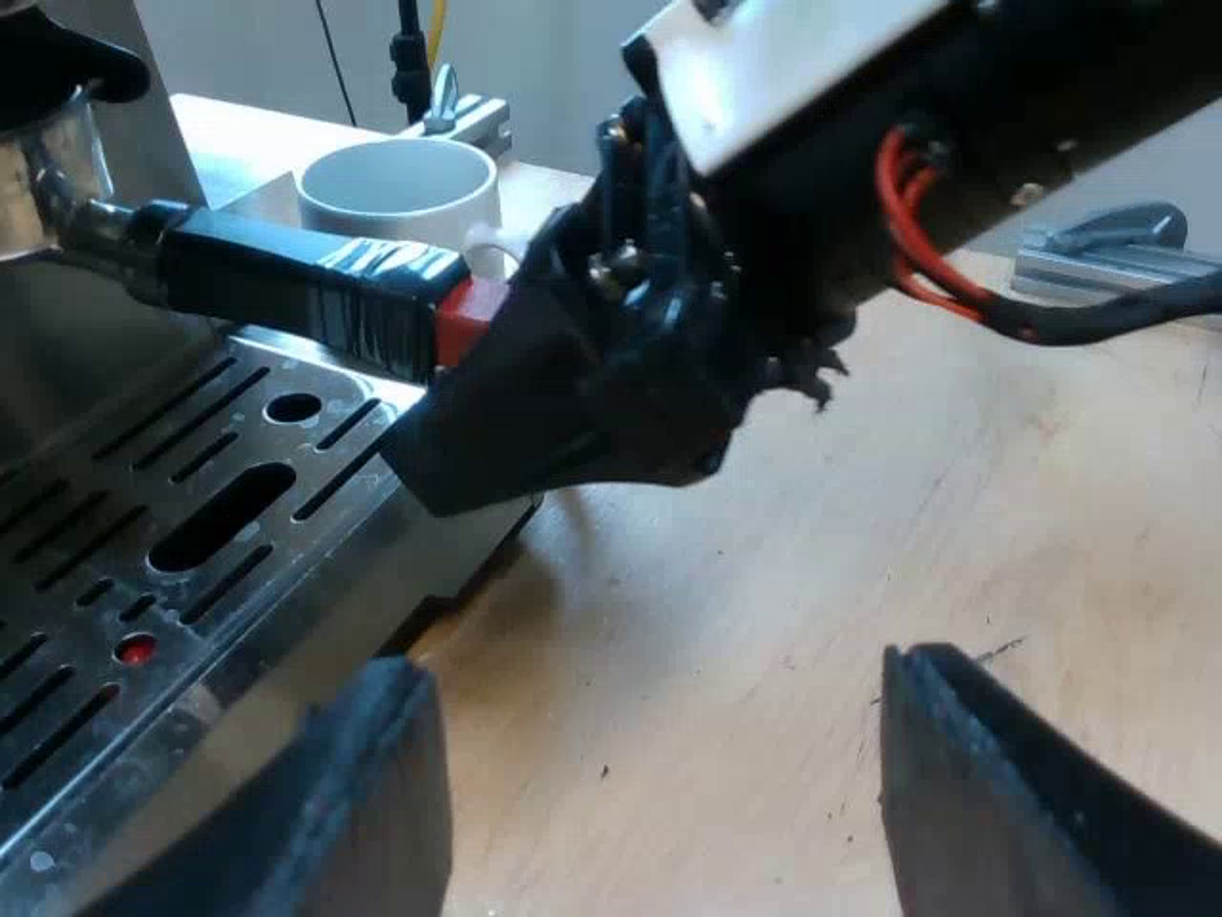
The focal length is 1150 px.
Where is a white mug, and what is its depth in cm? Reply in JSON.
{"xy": [398, 180], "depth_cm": 50.4}
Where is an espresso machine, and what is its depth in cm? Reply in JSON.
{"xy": [79, 230], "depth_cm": 30.4}
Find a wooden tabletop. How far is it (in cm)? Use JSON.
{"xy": [823, 553], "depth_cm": 42.8}
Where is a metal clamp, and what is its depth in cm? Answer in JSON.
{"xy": [1129, 247], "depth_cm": 58.7}
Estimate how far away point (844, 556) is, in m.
0.426
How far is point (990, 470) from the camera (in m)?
0.468
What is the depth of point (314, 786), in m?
0.090
